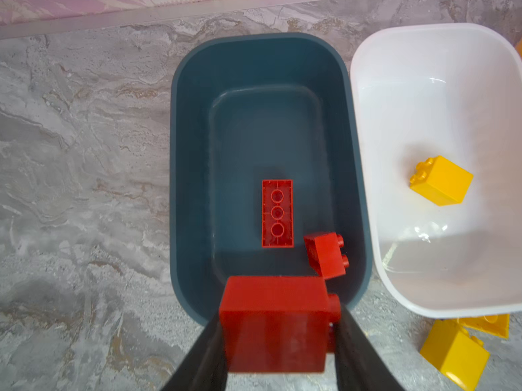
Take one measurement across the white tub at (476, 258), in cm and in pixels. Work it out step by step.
True size: about 24.4 cm
Opposite edges: (443, 24), (481, 315)
Size in pixels = sqrt((481 - 443)^2 + (315 - 24)^2) = 293 px
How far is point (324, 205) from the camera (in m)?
0.251
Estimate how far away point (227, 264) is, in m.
0.241
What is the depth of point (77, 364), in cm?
23.0
